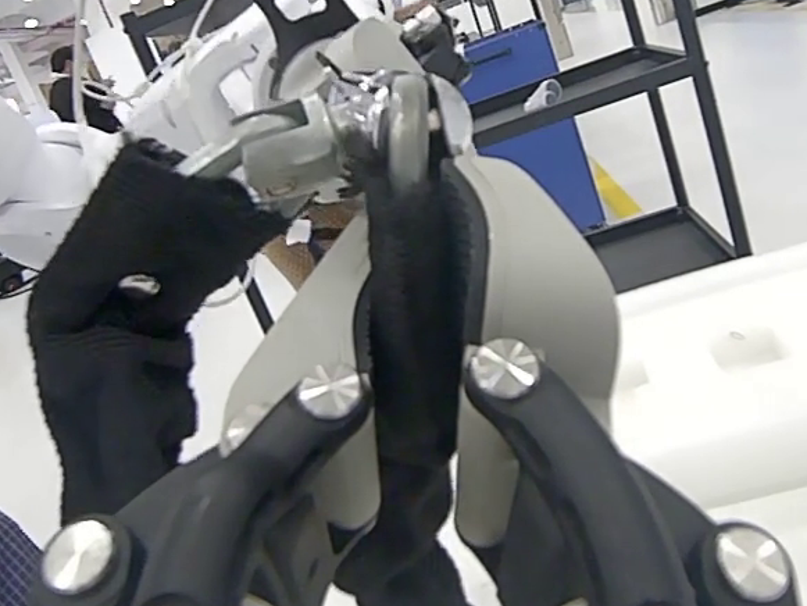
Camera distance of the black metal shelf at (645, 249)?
1243 mm

